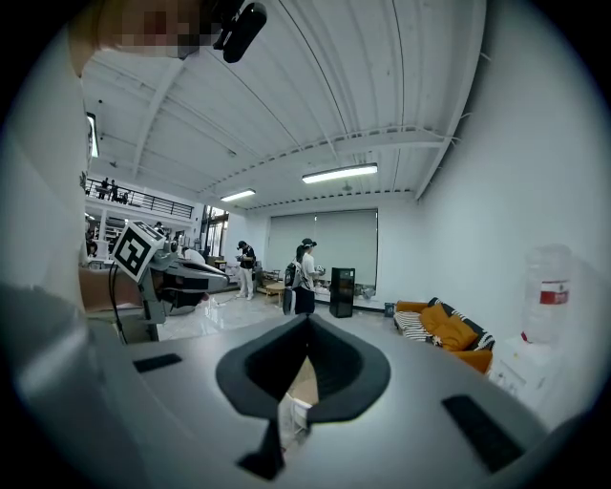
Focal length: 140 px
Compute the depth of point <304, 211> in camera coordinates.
I'd estimate 4375 millimeters.

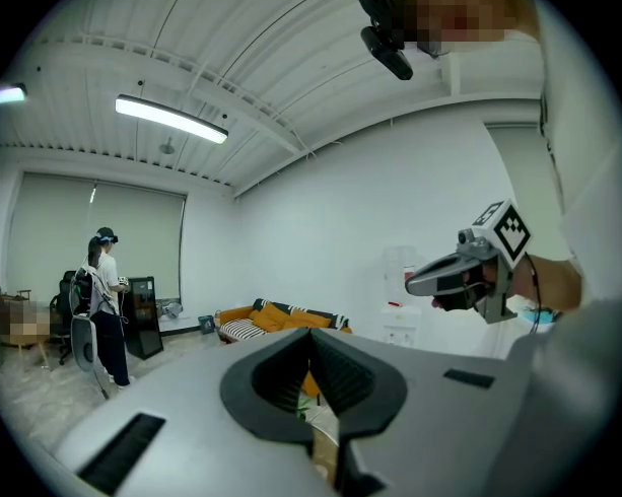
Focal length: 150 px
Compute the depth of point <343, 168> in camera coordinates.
I'd estimate 1737 millimeters.

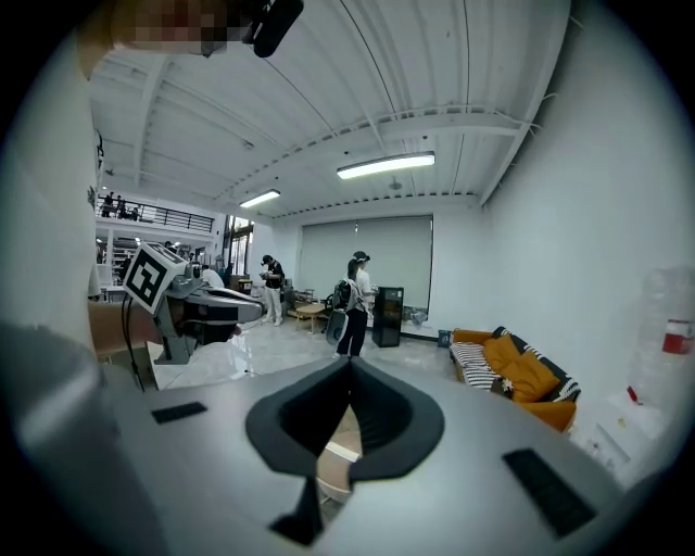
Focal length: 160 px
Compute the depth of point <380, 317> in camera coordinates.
I'd estimate 2838 millimeters.

